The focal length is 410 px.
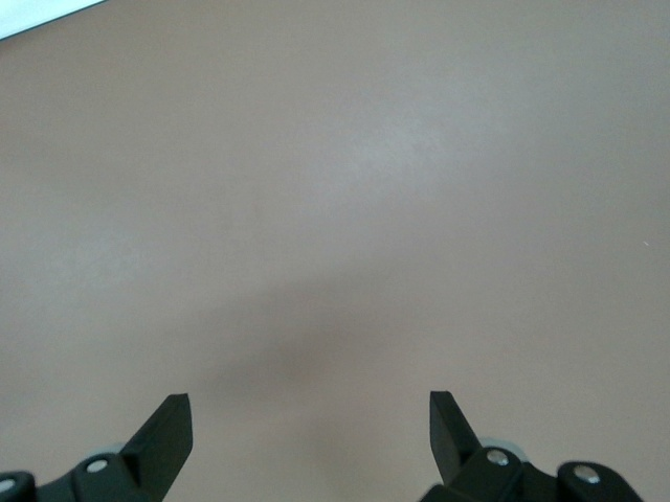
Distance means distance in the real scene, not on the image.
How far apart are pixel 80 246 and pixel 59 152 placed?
0.481 feet

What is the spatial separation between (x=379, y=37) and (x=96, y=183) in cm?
47.6

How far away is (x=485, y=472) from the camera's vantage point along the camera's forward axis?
10.0 cm

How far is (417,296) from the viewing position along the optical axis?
610 mm

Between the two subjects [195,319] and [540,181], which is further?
[195,319]

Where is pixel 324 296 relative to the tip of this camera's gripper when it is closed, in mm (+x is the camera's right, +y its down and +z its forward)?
(-10, 7, 454)

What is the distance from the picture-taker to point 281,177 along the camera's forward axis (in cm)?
60.1

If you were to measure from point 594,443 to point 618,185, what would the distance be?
15.58 inches

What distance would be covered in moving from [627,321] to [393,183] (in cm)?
40.6

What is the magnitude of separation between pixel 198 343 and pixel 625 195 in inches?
26.61

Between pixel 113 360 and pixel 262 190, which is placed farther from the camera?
pixel 113 360

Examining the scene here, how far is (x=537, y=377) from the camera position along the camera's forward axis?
61.4cm

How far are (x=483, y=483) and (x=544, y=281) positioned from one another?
57.2 centimetres

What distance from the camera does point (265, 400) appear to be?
25.23 inches

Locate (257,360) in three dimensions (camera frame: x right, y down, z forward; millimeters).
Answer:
(-126, 169, 635)

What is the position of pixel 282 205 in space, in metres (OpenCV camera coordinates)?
(-0.083, -0.071, 0.607)

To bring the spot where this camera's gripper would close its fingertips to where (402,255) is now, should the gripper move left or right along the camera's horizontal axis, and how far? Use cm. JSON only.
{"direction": "right", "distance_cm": 10.7}

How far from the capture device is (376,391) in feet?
2.066

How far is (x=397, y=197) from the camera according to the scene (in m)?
0.596

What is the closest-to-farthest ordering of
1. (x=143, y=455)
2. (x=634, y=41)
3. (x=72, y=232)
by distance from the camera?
1. (x=143, y=455)
2. (x=634, y=41)
3. (x=72, y=232)

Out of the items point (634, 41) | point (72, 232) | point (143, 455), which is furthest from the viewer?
point (72, 232)

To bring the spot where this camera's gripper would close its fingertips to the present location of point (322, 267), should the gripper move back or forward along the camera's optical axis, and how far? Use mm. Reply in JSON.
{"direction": "forward", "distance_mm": 450}

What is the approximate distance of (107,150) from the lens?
0.610 meters

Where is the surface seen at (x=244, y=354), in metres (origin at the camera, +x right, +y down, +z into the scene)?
(-0.146, 0.159, 0.635)

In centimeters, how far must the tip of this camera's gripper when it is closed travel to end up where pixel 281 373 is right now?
49.5

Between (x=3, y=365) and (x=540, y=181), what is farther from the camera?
(x=3, y=365)

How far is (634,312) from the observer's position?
1.954 ft
